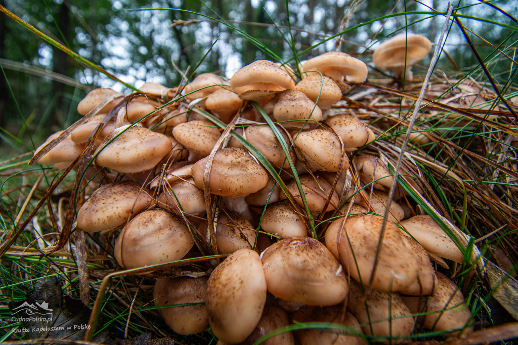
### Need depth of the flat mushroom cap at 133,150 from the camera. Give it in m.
It's roughly 0.157 metres from the lens.

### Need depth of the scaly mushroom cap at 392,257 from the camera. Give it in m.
It's roughly 0.120 metres from the lens.

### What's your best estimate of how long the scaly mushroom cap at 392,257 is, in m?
I'd put the scaly mushroom cap at 392,257 at 0.053 metres.

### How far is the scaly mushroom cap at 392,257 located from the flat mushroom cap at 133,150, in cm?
Best guess: 14.4 centimetres.

